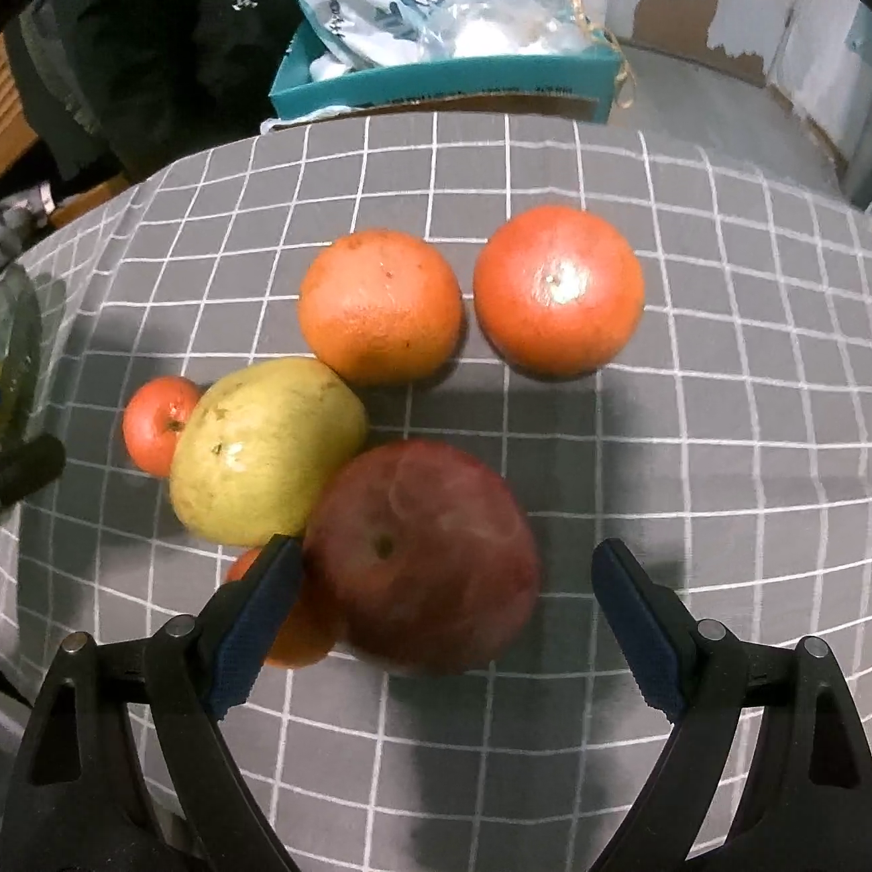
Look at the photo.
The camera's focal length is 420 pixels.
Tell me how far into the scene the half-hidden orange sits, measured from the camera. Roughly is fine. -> About 113 mm.
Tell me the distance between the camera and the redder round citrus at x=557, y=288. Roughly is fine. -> The redder round citrus at x=557, y=288 sits about 127 mm away.
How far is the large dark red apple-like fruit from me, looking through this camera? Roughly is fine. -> It's about 100 mm away.
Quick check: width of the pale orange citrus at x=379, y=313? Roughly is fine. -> Maybe 60 mm.
